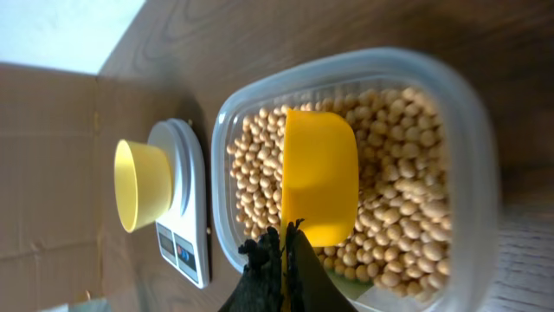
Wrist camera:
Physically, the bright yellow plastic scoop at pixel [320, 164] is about 2.3 inches in length.
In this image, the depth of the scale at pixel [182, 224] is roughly 14.8 inches.
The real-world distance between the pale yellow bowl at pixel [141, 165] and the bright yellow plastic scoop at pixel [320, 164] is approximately 10.9 inches.
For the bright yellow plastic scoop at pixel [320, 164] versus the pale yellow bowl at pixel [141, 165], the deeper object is the pale yellow bowl.
